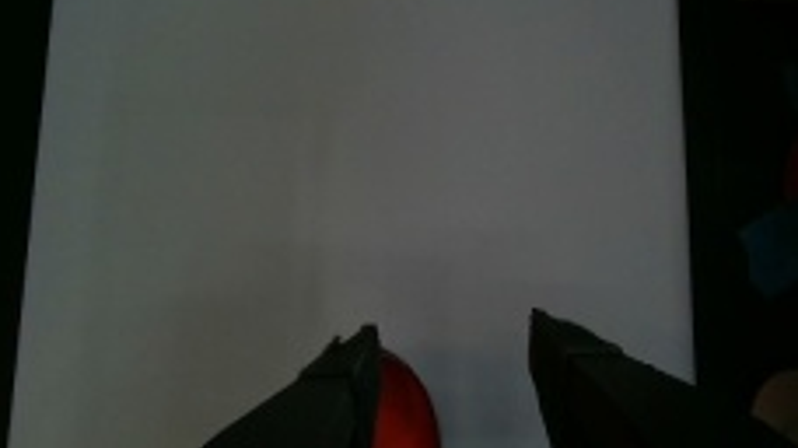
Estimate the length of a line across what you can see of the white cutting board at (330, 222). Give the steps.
Actual size ≈ 27.4 cm
Endpoints: (33, 211), (683, 237)
Size in pixels = √((683 − 33)² + (237 − 211)²) = 651 px
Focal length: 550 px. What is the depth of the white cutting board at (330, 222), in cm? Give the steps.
Depth = focal length × actual size ÷ size in pixels = 550 × 27.4 ÷ 651 = 23.1 cm
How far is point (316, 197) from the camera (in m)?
0.230
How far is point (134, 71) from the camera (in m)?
0.237
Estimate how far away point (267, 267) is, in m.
0.226
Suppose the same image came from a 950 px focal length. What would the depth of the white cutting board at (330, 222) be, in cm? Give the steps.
Depth = focal length × actual size ÷ size in pixels = 950 × 27.4 ÷ 651 = 40.0 cm
